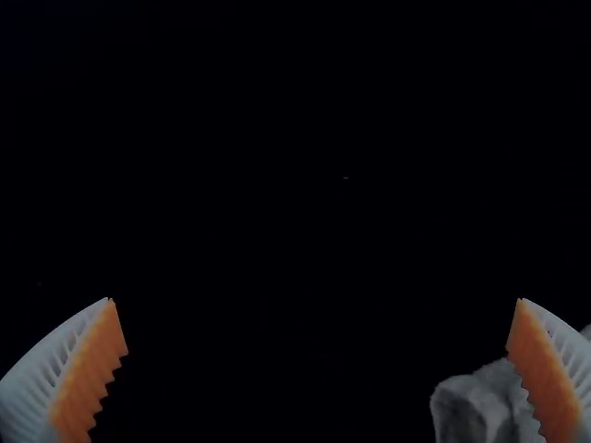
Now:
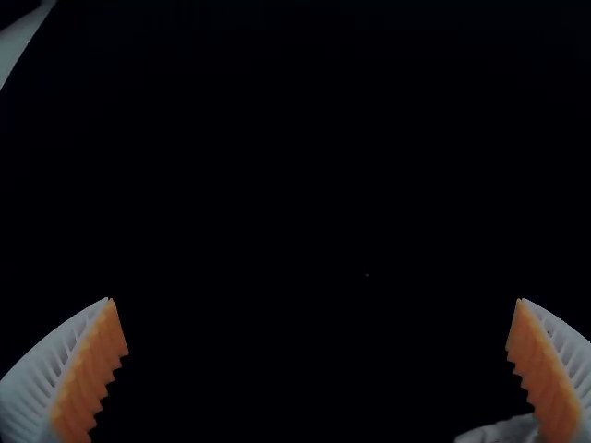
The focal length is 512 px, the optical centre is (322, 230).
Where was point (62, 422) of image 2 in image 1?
on the gripper
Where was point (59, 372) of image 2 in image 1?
on the gripper
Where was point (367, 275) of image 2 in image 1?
[346, 178]
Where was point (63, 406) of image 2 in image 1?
on the gripper
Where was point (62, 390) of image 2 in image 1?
on the gripper
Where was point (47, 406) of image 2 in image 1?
on the gripper
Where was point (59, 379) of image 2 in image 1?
on the gripper
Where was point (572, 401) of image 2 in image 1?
on the gripper
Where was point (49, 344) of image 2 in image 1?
on the gripper
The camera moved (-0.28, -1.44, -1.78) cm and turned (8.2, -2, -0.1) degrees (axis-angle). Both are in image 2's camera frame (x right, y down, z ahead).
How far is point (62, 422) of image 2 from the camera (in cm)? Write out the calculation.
In image 1: it moves with the camera, so can't triangulate
Depth by eye ≈ 8.4 cm
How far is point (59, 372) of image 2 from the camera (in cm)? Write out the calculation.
In image 1: it moves with the camera, so can't triangulate
Depth by eye ≈ 9.3 cm
